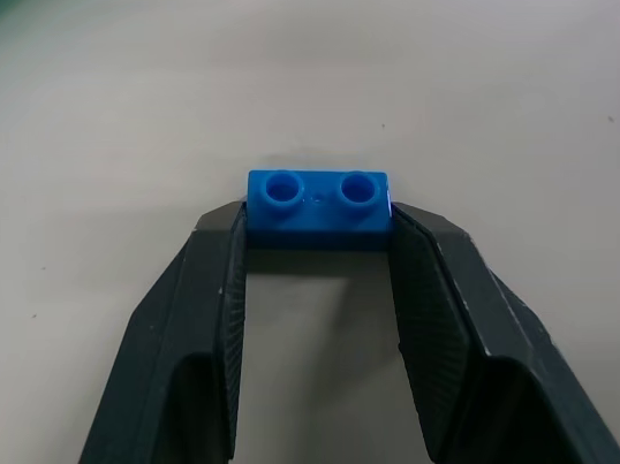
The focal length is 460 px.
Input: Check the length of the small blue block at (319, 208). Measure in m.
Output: 0.032m
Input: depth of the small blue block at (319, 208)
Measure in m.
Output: 0.098m
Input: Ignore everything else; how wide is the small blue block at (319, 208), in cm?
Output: 1.7cm
